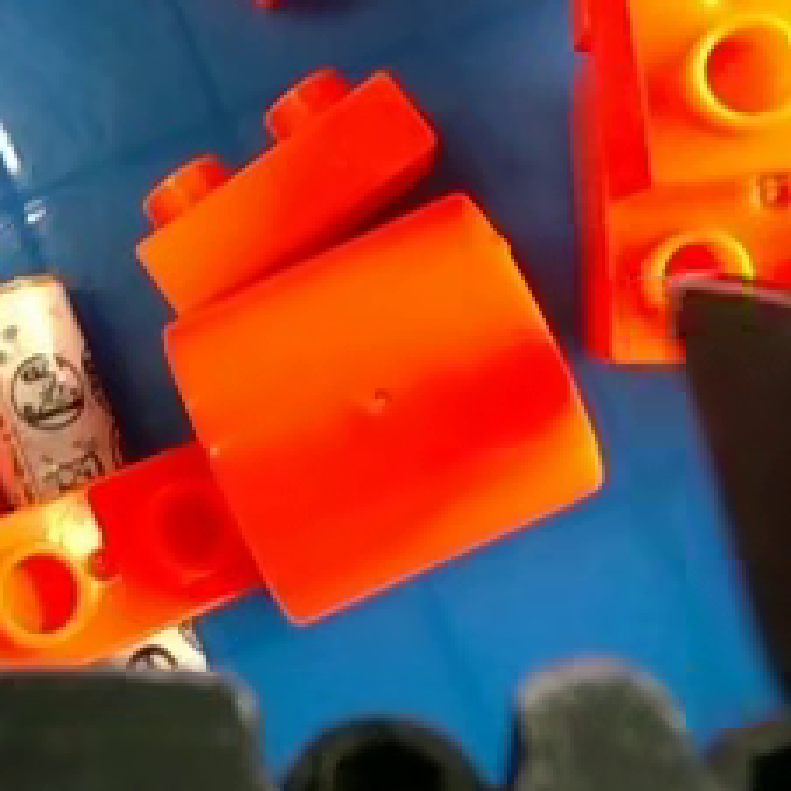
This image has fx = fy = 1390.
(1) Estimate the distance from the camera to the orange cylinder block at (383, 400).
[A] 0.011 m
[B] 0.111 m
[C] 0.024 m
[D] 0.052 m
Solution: B
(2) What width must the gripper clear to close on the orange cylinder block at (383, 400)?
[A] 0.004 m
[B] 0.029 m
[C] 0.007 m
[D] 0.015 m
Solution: B
